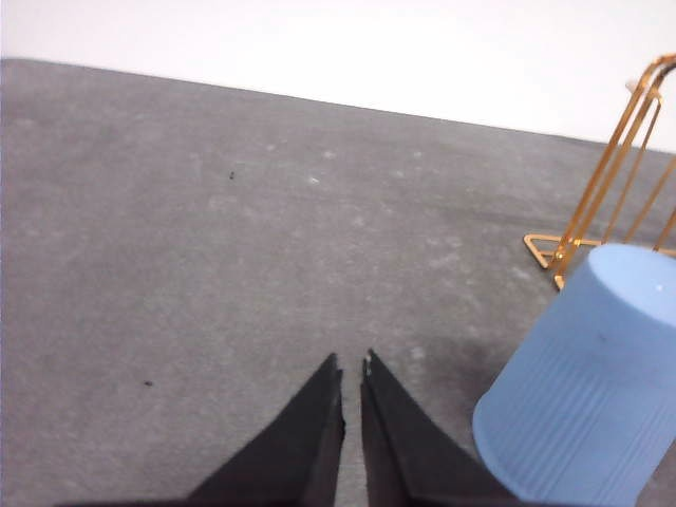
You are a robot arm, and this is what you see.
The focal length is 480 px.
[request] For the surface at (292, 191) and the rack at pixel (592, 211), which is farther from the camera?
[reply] Probably the surface at (292, 191).
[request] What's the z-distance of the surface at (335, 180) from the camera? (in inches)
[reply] Maybe 19.1 in.
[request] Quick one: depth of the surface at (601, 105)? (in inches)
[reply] That's 28.3 in.
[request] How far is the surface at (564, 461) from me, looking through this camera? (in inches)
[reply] Estimated at 8.2 in.
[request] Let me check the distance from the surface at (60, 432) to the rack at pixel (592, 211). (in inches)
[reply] About 13.9 in, straight-line.
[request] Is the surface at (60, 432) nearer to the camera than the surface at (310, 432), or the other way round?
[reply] the surface at (310, 432)
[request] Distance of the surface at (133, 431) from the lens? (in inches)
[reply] Close to 8.7 in.
